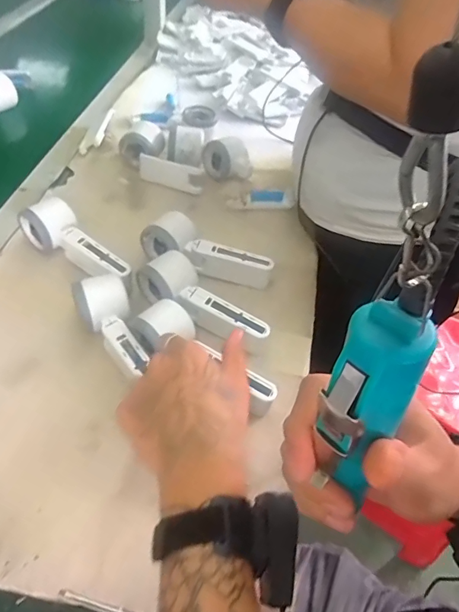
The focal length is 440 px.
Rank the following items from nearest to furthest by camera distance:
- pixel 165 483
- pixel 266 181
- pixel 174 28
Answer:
pixel 165 483, pixel 266 181, pixel 174 28

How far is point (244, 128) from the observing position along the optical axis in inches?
31.57

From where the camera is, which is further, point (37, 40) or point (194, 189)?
point (37, 40)

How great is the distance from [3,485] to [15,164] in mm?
1338

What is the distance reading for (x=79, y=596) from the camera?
13.41 inches

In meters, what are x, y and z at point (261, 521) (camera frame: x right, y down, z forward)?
(0.022, 0.148, 0.305)

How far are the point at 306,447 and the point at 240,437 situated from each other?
0.11m

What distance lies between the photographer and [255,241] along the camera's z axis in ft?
2.07

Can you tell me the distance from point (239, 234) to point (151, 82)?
0.44 m

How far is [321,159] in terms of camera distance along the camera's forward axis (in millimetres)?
520

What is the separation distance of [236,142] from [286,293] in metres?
0.26

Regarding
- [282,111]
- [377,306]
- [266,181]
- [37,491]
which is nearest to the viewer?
[377,306]

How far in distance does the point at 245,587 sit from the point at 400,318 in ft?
0.63

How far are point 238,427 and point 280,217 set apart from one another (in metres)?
0.41

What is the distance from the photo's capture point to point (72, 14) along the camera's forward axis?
147.2 cm

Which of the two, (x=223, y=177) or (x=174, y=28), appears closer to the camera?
(x=223, y=177)

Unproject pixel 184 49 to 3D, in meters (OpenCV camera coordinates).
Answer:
(-0.098, -0.560, 0.972)

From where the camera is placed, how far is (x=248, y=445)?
427 millimetres

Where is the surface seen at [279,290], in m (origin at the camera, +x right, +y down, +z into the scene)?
(0.065, -0.019, 0.573)

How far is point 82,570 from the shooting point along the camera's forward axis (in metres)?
0.35

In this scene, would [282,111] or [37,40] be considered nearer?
[282,111]

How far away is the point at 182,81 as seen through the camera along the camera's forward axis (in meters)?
0.88

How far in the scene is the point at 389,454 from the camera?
0.634 ft
